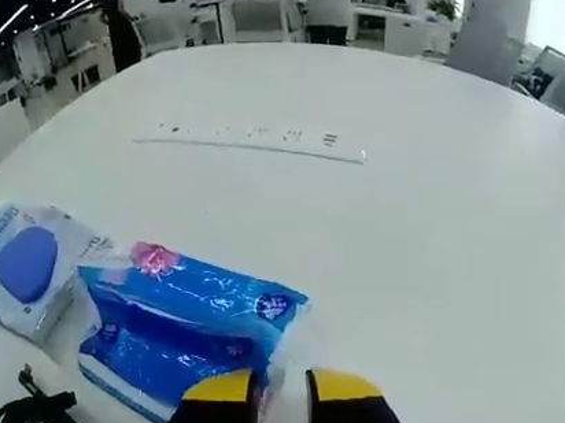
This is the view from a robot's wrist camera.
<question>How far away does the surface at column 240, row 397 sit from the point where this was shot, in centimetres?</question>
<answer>Close to 8.0 cm.</answer>
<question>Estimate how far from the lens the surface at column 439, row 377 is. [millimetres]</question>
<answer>Depth: 158 mm.</answer>
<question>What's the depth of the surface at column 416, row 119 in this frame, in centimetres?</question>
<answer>Approximately 43.1 cm.</answer>
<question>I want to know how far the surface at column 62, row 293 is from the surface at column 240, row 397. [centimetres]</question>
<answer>It's about 22.3 cm.</answer>
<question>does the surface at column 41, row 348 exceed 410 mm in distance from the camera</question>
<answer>no</answer>
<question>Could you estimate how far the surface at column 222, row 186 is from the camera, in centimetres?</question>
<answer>The surface at column 222, row 186 sits about 31.5 cm away.</answer>
